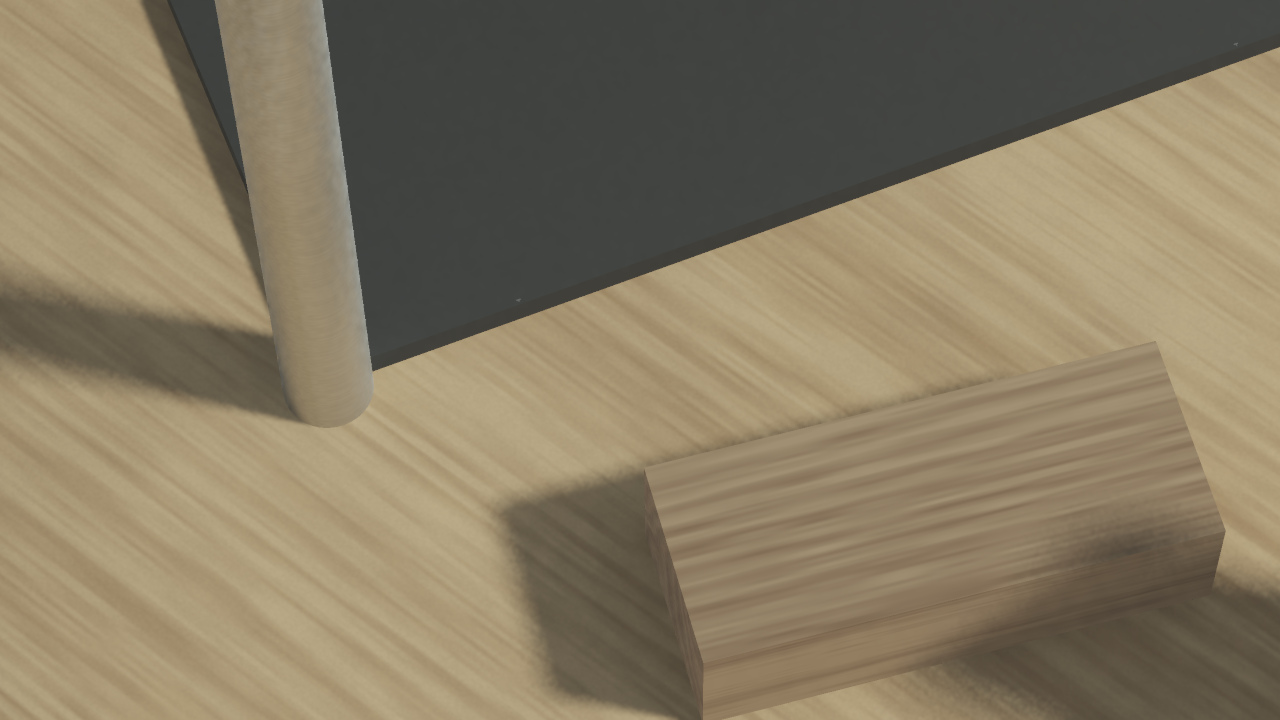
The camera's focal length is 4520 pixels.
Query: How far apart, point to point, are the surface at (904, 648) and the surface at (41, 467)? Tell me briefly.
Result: My estimate is 164mm.
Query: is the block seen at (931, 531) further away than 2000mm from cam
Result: no
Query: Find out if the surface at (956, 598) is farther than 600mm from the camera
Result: yes
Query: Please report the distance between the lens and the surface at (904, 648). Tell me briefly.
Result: I'd estimate 804mm.
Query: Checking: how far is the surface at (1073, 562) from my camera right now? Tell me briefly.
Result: Its depth is about 794mm.
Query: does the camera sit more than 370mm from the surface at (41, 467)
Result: yes
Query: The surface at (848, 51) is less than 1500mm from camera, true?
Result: yes
